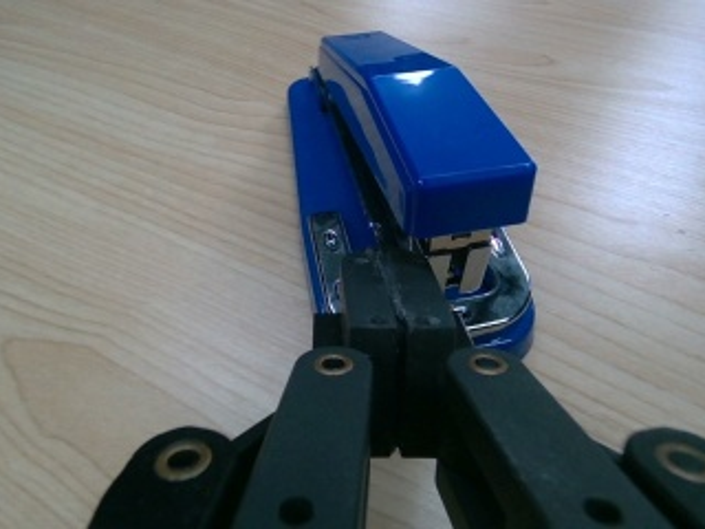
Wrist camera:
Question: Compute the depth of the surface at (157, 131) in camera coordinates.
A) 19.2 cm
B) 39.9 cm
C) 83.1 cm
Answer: A)

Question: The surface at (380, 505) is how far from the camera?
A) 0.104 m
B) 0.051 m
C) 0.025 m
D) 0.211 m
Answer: A)

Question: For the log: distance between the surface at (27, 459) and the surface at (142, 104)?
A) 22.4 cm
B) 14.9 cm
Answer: B)

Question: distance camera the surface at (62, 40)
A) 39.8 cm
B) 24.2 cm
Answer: B)

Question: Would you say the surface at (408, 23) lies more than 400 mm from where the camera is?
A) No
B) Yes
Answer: A)

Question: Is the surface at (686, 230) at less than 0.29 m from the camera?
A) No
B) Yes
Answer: B)

